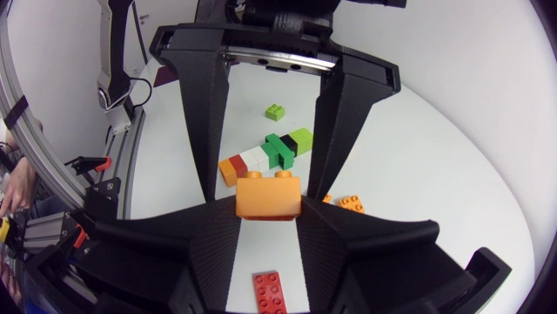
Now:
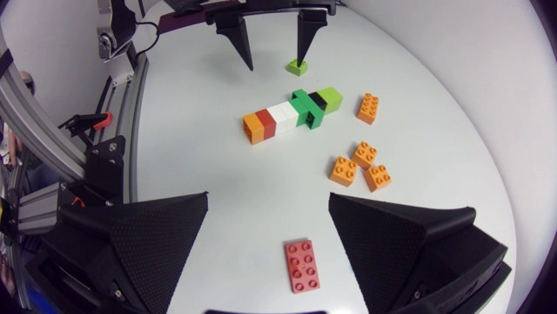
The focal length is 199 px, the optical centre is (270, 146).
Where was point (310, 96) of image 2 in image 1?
[281, 139]
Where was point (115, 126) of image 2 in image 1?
[113, 169]
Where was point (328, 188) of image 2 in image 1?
hidden
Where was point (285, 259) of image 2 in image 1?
[254, 289]
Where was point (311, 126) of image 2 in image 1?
[283, 167]
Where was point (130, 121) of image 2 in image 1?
[126, 166]
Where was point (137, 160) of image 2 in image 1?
[132, 200]
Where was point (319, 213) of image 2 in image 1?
[289, 247]
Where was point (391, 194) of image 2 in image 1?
hidden
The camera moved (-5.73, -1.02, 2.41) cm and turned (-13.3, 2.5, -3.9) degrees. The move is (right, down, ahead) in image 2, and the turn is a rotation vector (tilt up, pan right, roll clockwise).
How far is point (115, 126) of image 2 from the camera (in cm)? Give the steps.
Same point in image 1: (113, 169)
Lens distortion: too large to triangulate
Depth: about 25.1 cm
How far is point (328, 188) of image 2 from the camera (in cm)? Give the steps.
Same point in image 1: hidden, so can't triangulate
Depth: about 26.1 cm
